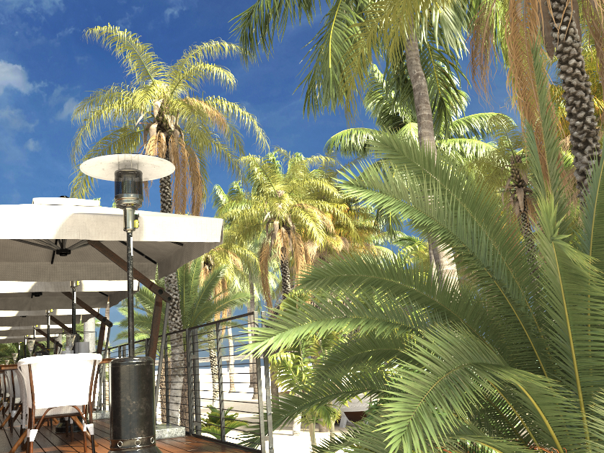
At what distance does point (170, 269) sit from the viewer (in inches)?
279

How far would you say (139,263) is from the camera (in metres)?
7.55

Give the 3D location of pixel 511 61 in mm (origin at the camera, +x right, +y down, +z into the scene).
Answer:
(2336, -1843, 7173)

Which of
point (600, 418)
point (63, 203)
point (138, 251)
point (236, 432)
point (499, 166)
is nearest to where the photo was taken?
point (600, 418)

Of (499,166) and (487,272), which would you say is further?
(499,166)

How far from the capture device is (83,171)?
190 inches

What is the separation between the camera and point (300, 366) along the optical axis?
45.1 ft

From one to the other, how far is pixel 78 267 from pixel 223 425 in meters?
3.03

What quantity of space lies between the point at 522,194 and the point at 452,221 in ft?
55.3

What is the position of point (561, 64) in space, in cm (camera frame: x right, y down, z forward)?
(304, -190, 753)

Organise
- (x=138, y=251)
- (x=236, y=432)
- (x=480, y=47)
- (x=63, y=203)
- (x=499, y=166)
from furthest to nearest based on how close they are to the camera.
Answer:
(x=236, y=432) → (x=499, y=166) → (x=480, y=47) → (x=138, y=251) → (x=63, y=203)

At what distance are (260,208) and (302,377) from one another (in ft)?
31.6

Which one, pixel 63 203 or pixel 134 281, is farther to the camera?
pixel 134 281

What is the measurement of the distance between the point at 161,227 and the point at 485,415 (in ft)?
9.96

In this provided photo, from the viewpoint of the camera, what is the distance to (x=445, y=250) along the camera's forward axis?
12273mm

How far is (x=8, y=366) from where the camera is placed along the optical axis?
5175 mm

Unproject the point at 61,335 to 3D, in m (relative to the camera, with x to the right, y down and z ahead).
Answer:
(-11.90, 5.39, 31.43)

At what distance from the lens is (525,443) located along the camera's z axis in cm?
522

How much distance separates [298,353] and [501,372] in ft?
35.5

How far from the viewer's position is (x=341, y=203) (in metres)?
30.8

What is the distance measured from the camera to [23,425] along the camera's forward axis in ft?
19.6

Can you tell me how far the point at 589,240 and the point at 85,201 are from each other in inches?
170

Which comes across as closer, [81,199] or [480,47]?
[81,199]
